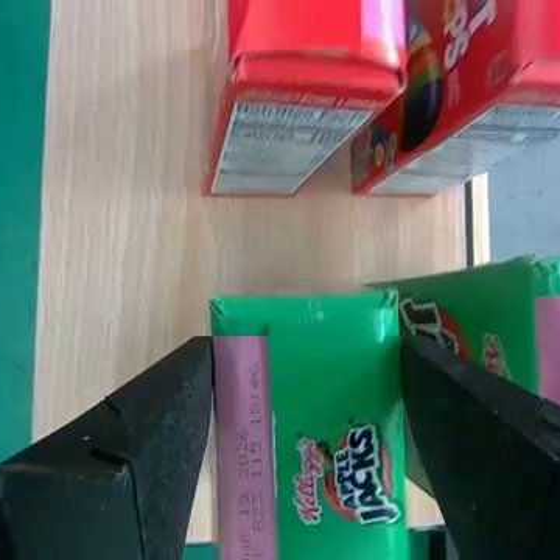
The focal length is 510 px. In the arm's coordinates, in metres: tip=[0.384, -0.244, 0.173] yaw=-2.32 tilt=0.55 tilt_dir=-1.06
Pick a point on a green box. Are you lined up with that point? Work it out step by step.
Green box: at (311, 436)
Going straight down, the gripper lands at: (318, 365)
Offset right in the image: about -0.004 m
Offset up in the image: about -0.013 m
Image right, in the arm's axes = (cos(yaw), sin(yaw)) = (cos(-2.32), sin(-2.32)) = (-0.681, -0.732)
Image up, in the arm's axes = (-sin(yaw), cos(yaw)) = (0.732, -0.681)
Move = offset right * image right + offset up * image up = -0.004 * (-0.681, -0.732) + (-0.013) * (0.732, -0.681) = (-0.007, 0.012) m
Goal = tip + move = (0.384, -0.244) + (-0.007, 0.012) = (0.377, -0.232) m
Length of the move = sqrt((-0.007)^2 + 0.012^2) = 0.014 m
Lined up (within 0.02 m)? 0.014 < 0.02, so yes
